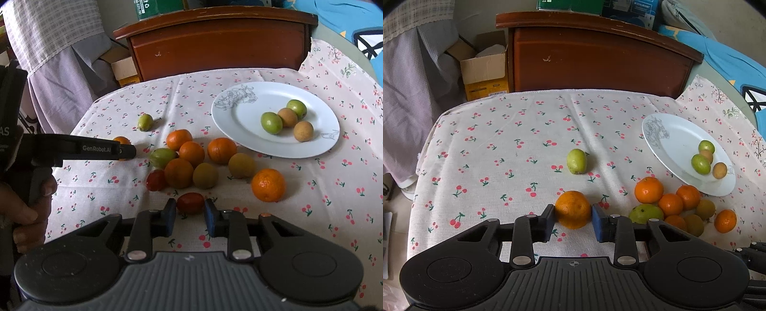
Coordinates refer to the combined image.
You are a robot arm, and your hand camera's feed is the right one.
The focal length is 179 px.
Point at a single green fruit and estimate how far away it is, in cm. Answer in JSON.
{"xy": [576, 161], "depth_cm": 20.2}
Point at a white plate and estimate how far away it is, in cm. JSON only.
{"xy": [670, 143], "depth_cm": 27.6}
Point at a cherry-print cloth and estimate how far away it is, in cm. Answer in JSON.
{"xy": [503, 143], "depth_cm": 23.1}
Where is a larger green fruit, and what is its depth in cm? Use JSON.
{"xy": [645, 213], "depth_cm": 15.9}
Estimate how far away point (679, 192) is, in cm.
18.8
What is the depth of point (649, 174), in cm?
22.7
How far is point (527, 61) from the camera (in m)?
0.293
